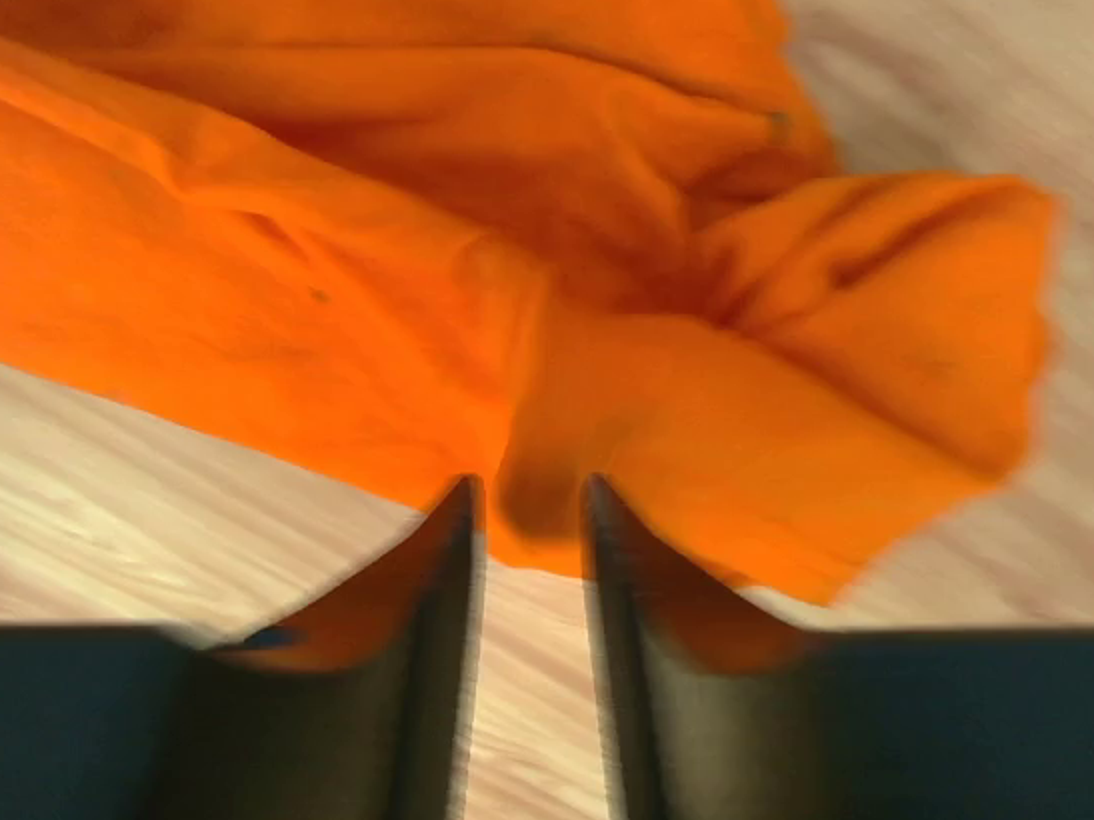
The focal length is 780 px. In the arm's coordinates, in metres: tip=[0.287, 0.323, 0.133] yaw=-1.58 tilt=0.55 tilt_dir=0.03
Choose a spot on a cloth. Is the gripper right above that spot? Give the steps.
Cloth: at (403, 203)
Spot straight below the gripper: (540, 393)
Offset right in the image ≈ -0.036 m
Offset up in the image ≈ 0.050 m
Image right, in the arm's axes = (cos(yaw), sin(yaw)) = (cos(-1.58), sin(-1.58)) = (-0.009, -1.000)
Image up, in the arm's axes = (-sin(yaw), cos(yaw)) = (1.000, -0.009)
Move = offset right × image right + offset up × image up = -0.036 × (-0.009, -1.000) + 0.050 × (1.000, -0.009) = (0.050, 0.036) m
Goal = tip + move = (0.287, 0.323) + (0.050, 0.036) = (0.337, 0.359) m
Length of the move = √(0.050² + 0.036²) = 0.062 m
Lined up (within 0.02 m)? 0.062 ≥ 0.02, so no
